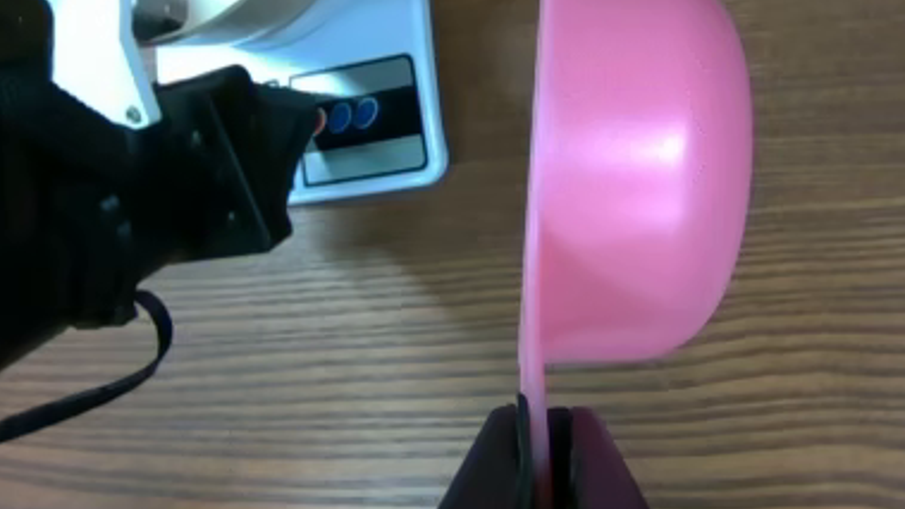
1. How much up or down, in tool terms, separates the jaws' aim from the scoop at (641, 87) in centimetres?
4.3 up
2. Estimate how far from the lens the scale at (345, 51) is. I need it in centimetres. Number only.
37.5
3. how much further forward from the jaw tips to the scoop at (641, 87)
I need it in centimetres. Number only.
1.1
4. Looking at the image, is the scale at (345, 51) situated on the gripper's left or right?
left
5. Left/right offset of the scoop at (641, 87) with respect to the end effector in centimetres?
1.1 right
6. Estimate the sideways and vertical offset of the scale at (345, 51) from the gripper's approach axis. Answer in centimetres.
9.9 left / 3.6 down
